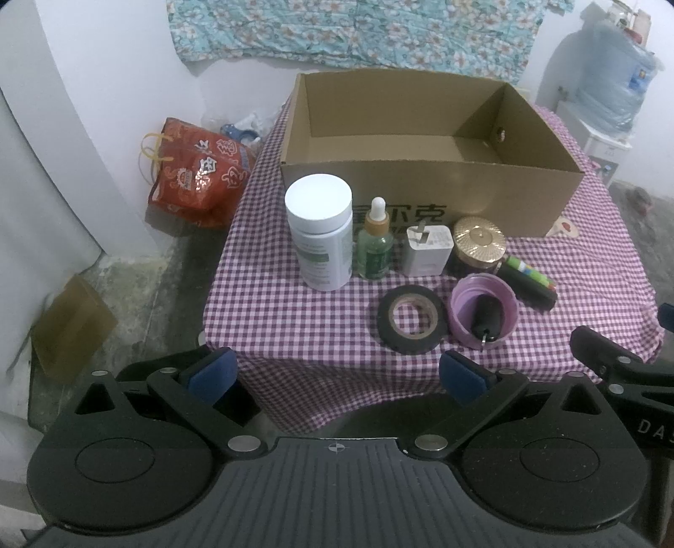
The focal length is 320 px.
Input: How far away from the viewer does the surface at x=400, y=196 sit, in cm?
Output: Looks like 26.6 cm.
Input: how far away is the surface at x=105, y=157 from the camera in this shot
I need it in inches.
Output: Somewhere near 22.1 in.
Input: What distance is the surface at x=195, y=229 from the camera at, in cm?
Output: Roughly 94.3 cm.
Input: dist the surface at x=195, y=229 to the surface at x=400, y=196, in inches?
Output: I get 33.7 in.
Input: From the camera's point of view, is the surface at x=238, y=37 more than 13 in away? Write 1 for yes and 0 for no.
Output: 1
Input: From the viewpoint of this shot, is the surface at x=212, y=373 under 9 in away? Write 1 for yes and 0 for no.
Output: 1
